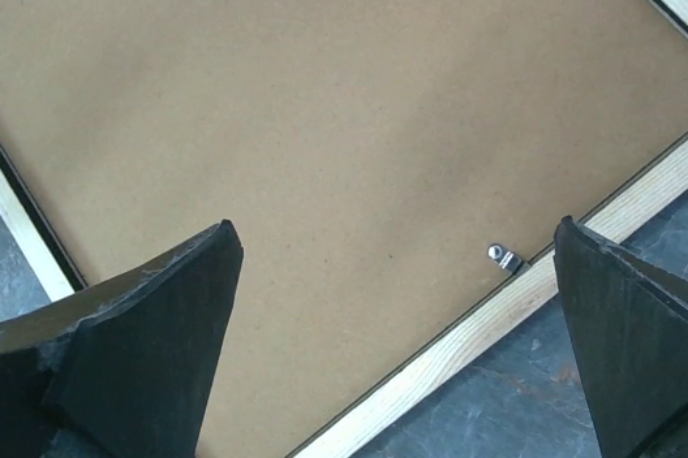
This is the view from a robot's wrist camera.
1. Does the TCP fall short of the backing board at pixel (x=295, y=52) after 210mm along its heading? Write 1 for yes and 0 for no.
0
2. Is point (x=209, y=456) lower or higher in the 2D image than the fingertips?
Lower.
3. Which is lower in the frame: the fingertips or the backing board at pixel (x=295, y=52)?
The fingertips.
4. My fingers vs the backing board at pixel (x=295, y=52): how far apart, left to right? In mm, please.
52mm to the left.
